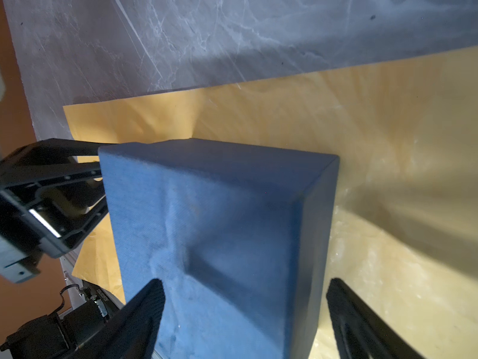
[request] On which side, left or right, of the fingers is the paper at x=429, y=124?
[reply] That's right.
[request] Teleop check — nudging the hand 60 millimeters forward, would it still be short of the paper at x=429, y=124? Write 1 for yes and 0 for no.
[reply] 0
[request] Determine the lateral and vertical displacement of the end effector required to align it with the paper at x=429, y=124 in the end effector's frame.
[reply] The gripper should go 87 millimeters right and 65 millimeters up.
